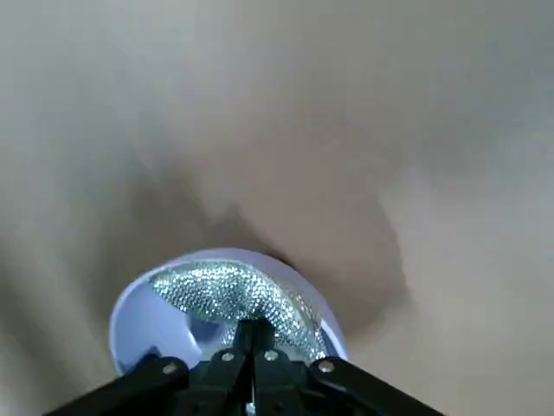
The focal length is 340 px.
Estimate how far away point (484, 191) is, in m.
0.169
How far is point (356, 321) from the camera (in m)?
0.217
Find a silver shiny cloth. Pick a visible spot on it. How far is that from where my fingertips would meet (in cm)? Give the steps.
Where the fingertips would meet: at (259, 327), depth: about 15.6 cm
Silver shiny cloth: at (223, 292), depth: about 15.4 cm
Ahead = object depth - fingertip depth = 15.4 - 15.6 = -0.2 cm
Right of the fingertips: about -1.6 cm
Down from the fingertips: about -1.6 cm
Straight-line distance = sqrt(ahead^2 + right^2 + down^2) = sqrt((-0.2)^2 + (-1.6)^2 + (-1.6)^2) = 2.3 cm
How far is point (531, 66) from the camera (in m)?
0.144
